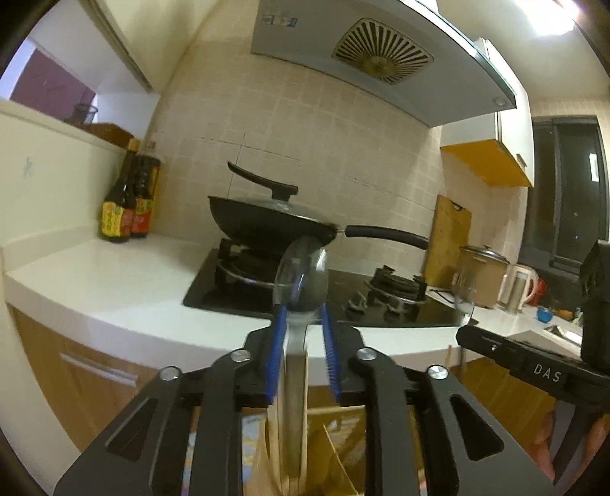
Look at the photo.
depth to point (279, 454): 9.7cm
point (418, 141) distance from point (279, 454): 116.9cm
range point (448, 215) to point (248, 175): 99.5cm
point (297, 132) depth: 77.2cm
